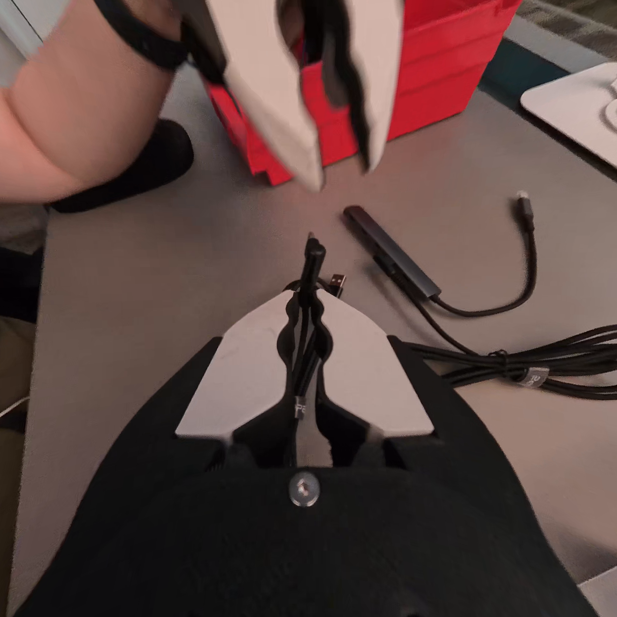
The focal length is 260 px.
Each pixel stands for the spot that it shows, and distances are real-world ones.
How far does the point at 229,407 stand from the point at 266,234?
0.228 metres

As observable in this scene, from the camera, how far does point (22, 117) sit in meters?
0.235

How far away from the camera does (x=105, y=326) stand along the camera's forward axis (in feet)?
0.789

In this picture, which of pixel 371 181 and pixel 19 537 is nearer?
pixel 19 537

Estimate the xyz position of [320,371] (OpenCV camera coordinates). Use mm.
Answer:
(4, 20, 82)

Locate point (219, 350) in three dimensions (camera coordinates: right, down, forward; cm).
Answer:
(-3.1, 1.5, 9.0)

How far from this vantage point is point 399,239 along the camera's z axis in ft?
0.830

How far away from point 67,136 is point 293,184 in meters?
0.216

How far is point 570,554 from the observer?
14.7 centimetres

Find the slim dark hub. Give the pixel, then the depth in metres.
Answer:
(390, 255), 0.228 metres

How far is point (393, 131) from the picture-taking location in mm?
304

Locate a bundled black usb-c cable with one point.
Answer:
(307,371)

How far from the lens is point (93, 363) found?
22.6 centimetres

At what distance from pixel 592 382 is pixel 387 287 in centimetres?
15.6

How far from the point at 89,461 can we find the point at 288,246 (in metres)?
0.236

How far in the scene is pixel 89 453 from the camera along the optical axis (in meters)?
0.193

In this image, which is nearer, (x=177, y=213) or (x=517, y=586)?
(x=517, y=586)

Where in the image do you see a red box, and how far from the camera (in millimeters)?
[434,83], 272 millimeters

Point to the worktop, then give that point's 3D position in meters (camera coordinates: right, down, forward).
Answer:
(167, 283), at (-0.140, -0.024, 0.256)

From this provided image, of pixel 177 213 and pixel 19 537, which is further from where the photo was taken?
pixel 177 213

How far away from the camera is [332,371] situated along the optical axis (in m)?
0.081
